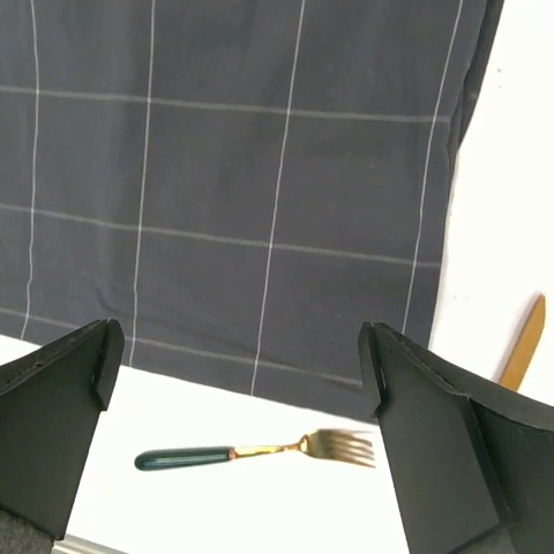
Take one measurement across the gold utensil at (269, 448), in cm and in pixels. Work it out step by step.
Actual size ≈ 17.7 cm
Opposite edges: (145, 451), (371, 447)
Size in pixels = sqrt((371 - 145)^2 + (451 - 447)^2) = 226 px
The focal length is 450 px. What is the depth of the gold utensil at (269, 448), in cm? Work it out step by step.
Distance from the camera = focal length * actual size / size in pixels = 450 * 17.7 / 226 = 35.2 cm
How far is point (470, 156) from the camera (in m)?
0.277
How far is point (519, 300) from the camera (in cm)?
28.3
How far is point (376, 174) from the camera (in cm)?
28.7
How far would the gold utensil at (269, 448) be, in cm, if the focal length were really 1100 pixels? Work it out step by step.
Distance from the camera = focal length * actual size / size in pixels = 1100 * 17.7 / 226 = 86.2 cm
